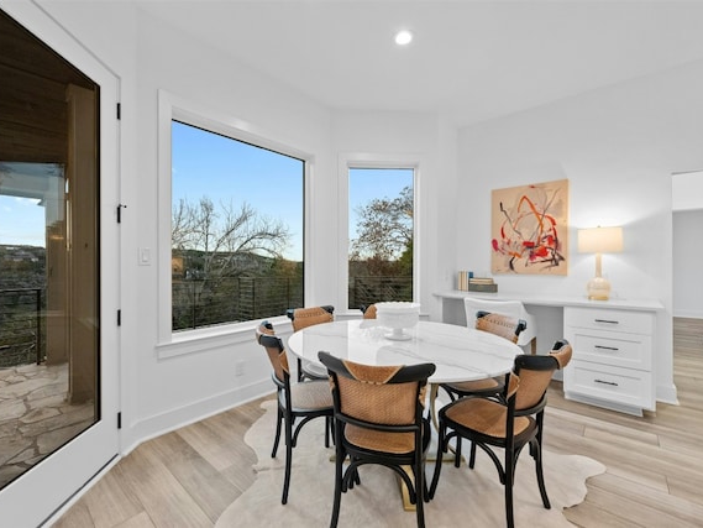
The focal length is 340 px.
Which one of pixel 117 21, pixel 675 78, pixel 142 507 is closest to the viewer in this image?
pixel 142 507

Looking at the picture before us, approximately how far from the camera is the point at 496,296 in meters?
3.80

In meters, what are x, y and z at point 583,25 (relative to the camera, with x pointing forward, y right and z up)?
(2.53, 1.70, 1.75)

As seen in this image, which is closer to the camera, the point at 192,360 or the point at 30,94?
the point at 30,94

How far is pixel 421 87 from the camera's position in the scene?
337 centimetres

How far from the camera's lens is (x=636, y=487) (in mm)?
1928

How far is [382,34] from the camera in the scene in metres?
2.59

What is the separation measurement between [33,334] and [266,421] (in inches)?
64.2

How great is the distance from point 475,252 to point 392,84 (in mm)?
2173

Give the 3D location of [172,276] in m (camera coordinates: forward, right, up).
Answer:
(2.59, -1.42, -0.10)

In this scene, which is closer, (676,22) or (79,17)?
(79,17)

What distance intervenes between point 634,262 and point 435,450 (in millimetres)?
2715

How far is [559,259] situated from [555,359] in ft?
8.59

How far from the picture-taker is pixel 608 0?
2288 millimetres

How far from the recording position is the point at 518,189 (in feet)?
12.9

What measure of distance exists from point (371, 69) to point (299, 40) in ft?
2.38

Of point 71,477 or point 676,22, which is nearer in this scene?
point 71,477

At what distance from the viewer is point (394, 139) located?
389 cm

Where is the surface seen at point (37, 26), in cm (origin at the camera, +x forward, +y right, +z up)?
(151, -147, 111)

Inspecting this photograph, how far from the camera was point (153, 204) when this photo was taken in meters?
2.37

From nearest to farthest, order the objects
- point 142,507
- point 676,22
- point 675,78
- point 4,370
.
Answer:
point 4,370 → point 142,507 → point 676,22 → point 675,78

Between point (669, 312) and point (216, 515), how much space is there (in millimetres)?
3889

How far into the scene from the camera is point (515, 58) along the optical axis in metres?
2.93
